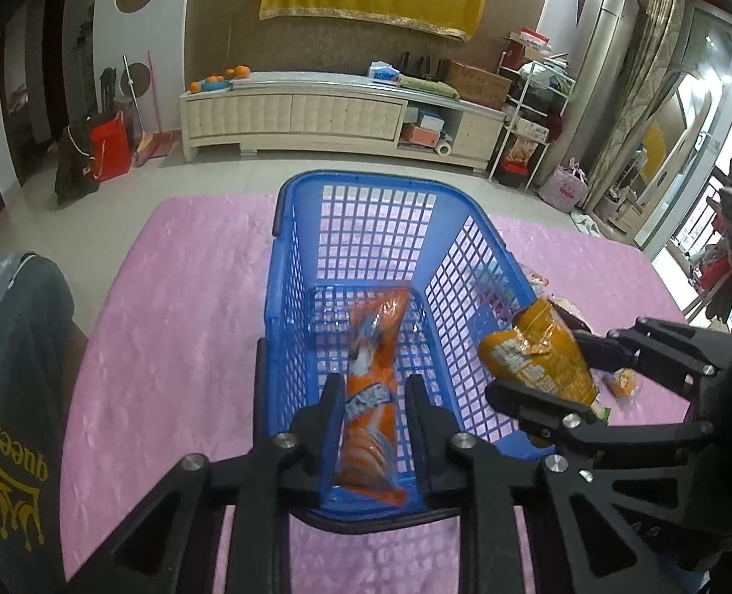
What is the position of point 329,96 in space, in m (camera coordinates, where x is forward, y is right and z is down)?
(1.202, -0.174, -0.929)

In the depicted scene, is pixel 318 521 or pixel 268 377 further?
pixel 268 377

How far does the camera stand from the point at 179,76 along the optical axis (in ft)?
3.773

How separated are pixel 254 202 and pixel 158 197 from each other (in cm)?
104.8

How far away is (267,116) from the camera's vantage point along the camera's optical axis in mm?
1228

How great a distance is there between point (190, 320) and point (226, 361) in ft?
0.216

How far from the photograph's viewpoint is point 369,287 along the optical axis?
1.138 feet

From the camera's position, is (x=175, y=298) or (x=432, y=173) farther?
(x=432, y=173)

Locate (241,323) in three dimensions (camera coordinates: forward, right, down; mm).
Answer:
(290, -125, 26)

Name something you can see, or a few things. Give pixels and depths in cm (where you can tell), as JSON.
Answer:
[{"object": "cream cabinet", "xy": [318, 116], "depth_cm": 127.8}, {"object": "long orange snack packet", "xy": [370, 391]}, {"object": "blue plastic basket", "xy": [292, 286]}, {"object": "yellow-orange snack bag", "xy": [543, 361], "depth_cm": 12.1}]

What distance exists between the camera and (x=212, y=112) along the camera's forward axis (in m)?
1.141

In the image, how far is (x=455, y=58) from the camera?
4.417ft

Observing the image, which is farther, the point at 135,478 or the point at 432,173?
the point at 432,173

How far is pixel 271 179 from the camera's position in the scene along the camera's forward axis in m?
1.254

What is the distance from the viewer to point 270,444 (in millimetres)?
75

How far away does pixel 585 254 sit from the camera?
0.502 metres

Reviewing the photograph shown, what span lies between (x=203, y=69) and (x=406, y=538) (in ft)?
6.616

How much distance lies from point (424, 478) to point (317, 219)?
250 millimetres
